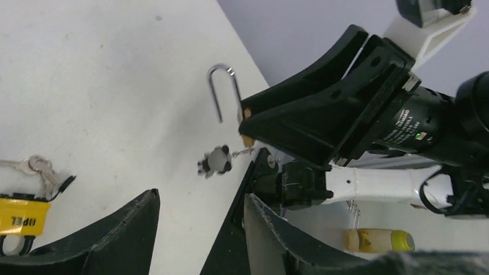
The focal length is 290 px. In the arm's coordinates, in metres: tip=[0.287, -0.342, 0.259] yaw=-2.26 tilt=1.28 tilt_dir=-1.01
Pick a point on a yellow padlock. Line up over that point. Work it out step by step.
Yellow padlock: pixel (18, 217)
Going straight down, the gripper lands at: (43, 218)
Gap right in the picture ≈ -0.030 m
Gap up in the picture ≈ -0.001 m
Picture right, in the arm's axes = (cos(yaw), sin(yaw)) = (cos(-2.26), sin(-2.26)) = (-0.636, -0.772)
Picture up, in the arm's axes = (-sin(yaw), cos(yaw)) = (0.772, -0.636)
Move = gap right · picture right + gap up · picture up = -0.030 · (-0.636, -0.772) + (-0.001) · (0.772, -0.636) = (0.018, 0.024) m
Target = tip + move = (0.287, -0.342) + (0.018, 0.024) = (0.305, -0.318) m
Length of the move = √(0.018² + 0.024²) = 0.030 m
Already lined up (within 0.02 m)? 0.030 ≥ 0.02, so no
